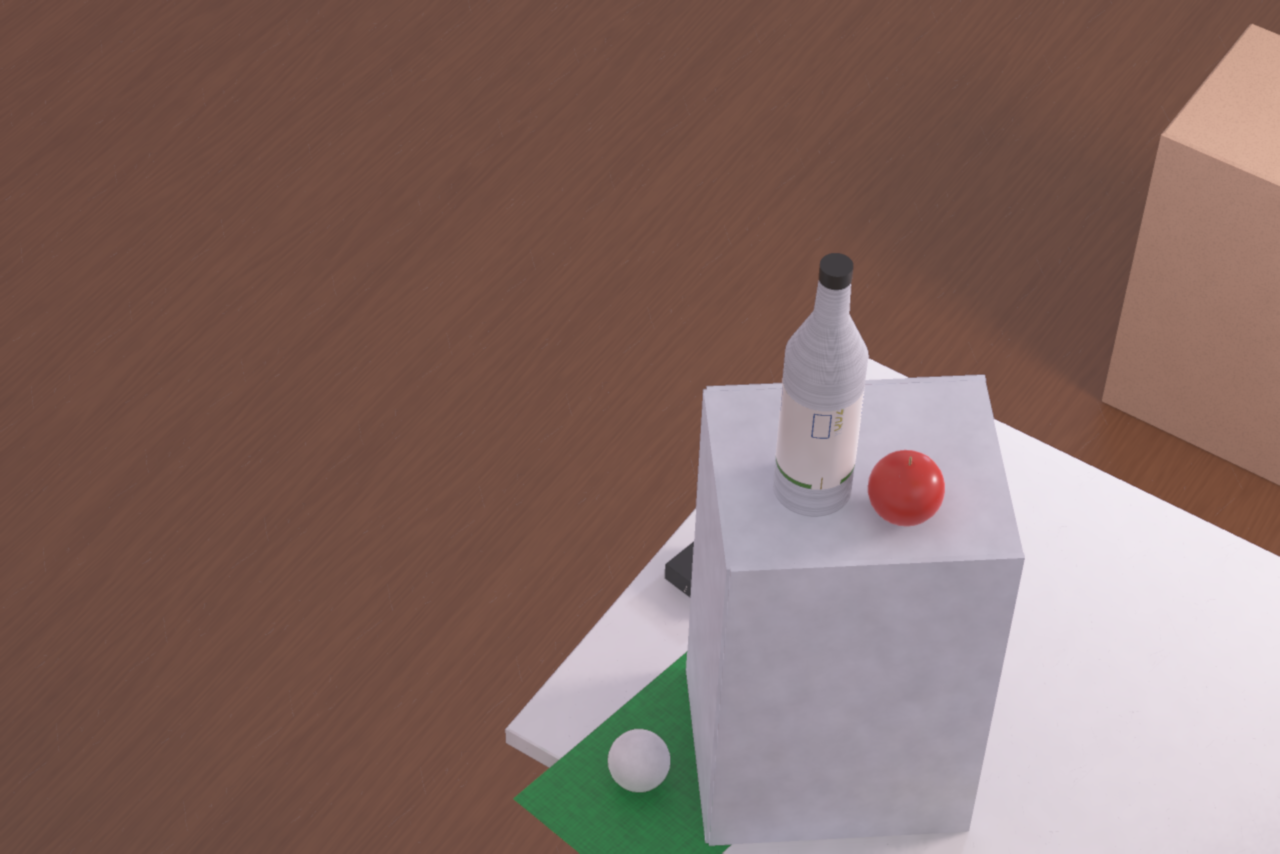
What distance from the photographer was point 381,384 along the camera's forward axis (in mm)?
4514

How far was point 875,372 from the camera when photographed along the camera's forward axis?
3.38 metres

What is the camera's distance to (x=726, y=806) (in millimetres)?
2857

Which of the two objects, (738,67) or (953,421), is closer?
(953,421)

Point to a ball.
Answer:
(639, 760)

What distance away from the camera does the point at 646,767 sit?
2.91 m

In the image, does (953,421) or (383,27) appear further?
(383,27)

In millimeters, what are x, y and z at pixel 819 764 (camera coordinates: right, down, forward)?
(185, 347, 2813)

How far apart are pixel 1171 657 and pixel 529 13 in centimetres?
244.9

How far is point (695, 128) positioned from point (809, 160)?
8.61 inches

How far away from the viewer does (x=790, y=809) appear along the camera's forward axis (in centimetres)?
287.0

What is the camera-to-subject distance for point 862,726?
108.98 inches

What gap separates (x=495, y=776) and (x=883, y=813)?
1210 mm

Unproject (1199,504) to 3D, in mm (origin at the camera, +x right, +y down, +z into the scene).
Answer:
(897, 124, 4384)

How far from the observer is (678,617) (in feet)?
10.22

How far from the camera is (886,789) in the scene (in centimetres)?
285.7

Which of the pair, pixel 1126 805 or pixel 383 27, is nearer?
pixel 1126 805

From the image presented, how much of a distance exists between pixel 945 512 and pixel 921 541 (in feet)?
0.15
